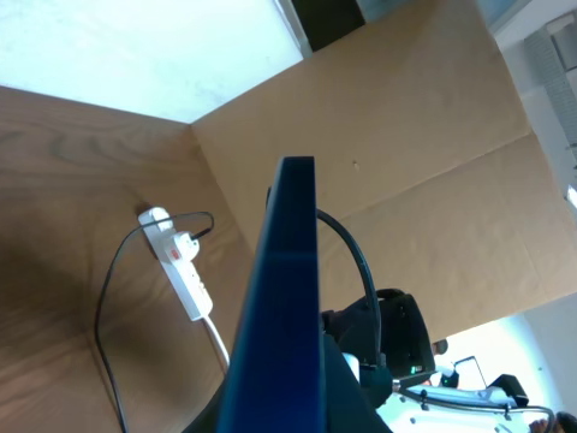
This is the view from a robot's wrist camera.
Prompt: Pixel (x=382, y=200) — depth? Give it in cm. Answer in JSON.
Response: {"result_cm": 99.7}

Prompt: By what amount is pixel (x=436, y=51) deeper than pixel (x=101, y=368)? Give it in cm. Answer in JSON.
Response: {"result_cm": 44.2}

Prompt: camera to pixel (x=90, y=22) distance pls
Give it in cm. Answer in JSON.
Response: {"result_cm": 47.3}

